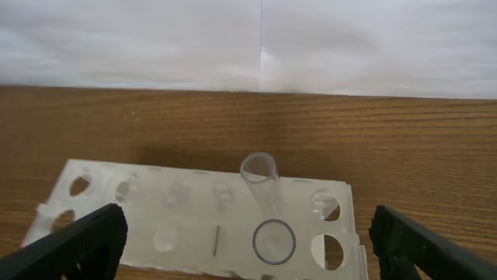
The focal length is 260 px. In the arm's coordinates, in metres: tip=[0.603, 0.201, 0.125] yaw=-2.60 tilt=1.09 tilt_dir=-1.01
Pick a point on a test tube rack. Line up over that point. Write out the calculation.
Test tube rack: at (147, 214)
Spot straight below the gripper: (251, 248)
Error right in the picture: about -0.062 m
Error up in the picture: about 0.017 m
Picture right, in the arm's axes = (cos(yaw), sin(yaw)) = (cos(-2.60), sin(-2.60)) = (-0.857, -0.516)
Picture up, in the arm's axes = (-sin(yaw), cos(yaw)) = (0.516, -0.857)
Move = error right * picture right + error up * picture up = -0.062 * (-0.857, -0.516) + 0.017 * (0.516, -0.857) = (0.062, 0.017) m
Target = tip + move = (0.603, 0.201) + (0.062, 0.017) = (0.665, 0.218) m
Length of the move = sqrt(0.062^2 + 0.017^2) = 0.064 m
Already lined up (within 0.02 m)? 0.064 >= 0.02, so no
